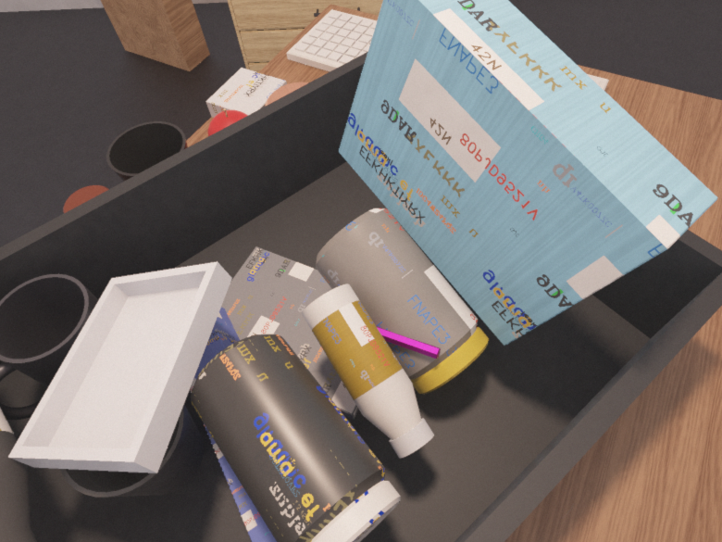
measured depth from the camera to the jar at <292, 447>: 0.277 meters.
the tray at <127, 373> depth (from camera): 0.332 meters.
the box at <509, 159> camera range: 0.281 meters.
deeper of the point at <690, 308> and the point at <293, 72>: The point at <293, 72>.
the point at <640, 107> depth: 0.620 meters.
